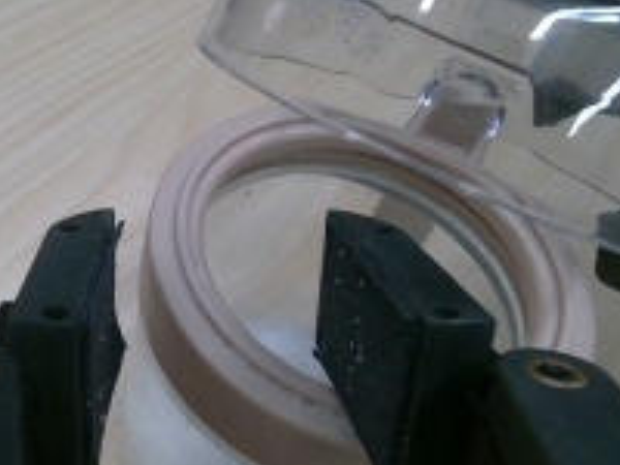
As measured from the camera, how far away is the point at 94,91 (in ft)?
0.91

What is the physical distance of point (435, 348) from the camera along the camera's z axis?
79 millimetres

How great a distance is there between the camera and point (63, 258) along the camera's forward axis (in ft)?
0.29

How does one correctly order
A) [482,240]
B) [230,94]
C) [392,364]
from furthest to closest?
1. [230,94]
2. [482,240]
3. [392,364]

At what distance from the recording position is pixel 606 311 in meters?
0.27

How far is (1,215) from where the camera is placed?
0.22 metres

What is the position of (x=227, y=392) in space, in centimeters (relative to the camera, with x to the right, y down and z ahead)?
(-1.2, 2.2, 9.3)

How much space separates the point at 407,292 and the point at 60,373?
0.04 meters

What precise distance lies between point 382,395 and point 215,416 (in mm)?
26

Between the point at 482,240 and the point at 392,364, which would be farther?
the point at 482,240

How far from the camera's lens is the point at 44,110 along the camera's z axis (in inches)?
10.26

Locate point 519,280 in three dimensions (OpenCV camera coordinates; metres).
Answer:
(0.035, 0.009, 0.125)

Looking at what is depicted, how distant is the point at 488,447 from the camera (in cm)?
7.6

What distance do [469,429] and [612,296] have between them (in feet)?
0.70

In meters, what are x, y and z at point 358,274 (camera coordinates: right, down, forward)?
(0.006, 0.006, 0.093)

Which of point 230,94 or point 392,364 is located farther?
point 230,94

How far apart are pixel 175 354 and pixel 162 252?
0.02m

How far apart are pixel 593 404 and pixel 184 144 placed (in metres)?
0.22

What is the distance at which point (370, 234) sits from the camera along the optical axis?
4.05 inches

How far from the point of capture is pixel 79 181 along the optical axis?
240 mm

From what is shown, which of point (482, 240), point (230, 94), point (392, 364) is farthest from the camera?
point (230, 94)

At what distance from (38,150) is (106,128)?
0.03 meters
